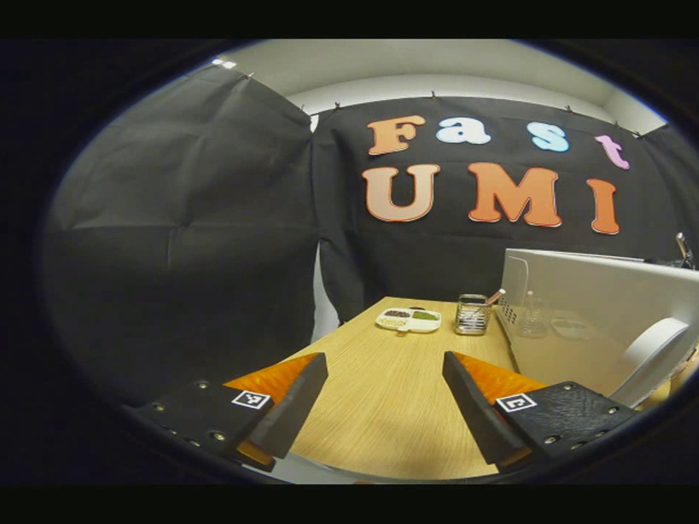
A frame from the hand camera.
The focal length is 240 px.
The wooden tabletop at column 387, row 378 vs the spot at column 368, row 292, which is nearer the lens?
the wooden tabletop at column 387, row 378
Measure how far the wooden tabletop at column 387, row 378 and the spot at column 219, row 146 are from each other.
0.89m
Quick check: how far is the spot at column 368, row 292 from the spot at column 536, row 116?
1.25m
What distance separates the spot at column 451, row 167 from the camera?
0.79m
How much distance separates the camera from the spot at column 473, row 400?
0.08m
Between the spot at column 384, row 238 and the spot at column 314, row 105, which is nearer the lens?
the spot at column 384, row 238
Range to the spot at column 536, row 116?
0.56m
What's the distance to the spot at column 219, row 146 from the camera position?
0.62m
